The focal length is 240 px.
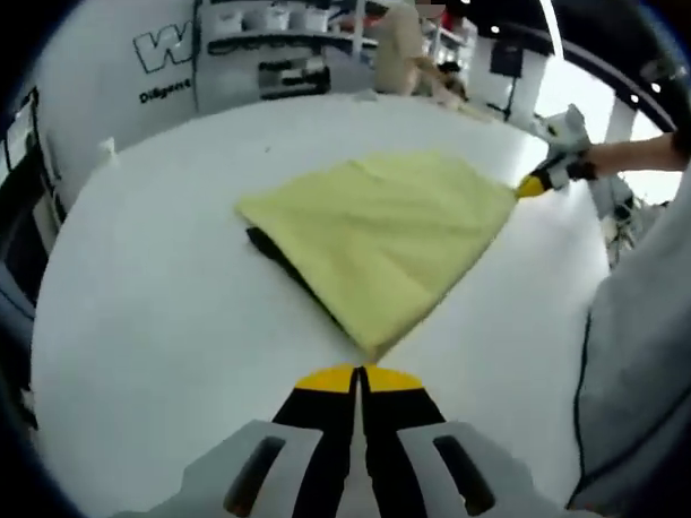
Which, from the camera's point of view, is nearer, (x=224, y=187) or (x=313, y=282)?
(x=313, y=282)

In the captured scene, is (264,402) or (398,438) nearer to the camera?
(398,438)

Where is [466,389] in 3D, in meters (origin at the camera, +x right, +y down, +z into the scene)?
(0.084, 0.092, 0.136)

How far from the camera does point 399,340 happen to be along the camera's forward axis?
16.3 cm

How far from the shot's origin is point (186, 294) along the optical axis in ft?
0.573

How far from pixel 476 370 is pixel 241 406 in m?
0.166

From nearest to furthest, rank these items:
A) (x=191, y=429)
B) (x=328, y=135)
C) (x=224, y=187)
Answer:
(x=191, y=429) < (x=224, y=187) < (x=328, y=135)

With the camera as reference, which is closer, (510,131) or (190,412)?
(190,412)

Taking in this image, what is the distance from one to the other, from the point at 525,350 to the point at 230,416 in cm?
23.4

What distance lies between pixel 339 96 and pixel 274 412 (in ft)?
3.892

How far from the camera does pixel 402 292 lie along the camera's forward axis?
19.1cm

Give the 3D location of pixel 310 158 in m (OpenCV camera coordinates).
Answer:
(-0.058, -0.164, 0.368)

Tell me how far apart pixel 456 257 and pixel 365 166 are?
0.197 m

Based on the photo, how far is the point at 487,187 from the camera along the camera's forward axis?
0.355 metres

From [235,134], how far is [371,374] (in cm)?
59.0

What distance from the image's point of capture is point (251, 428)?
5.7 centimetres

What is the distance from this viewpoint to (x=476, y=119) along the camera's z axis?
99.1 cm

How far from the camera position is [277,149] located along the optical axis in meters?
0.394

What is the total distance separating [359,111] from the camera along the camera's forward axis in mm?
682

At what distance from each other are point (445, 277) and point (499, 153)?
0.609 m

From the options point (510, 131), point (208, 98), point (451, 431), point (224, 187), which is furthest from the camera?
point (208, 98)

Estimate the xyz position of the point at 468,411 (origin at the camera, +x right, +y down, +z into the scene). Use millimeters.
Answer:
(83, 104, 124)

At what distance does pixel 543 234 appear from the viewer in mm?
280
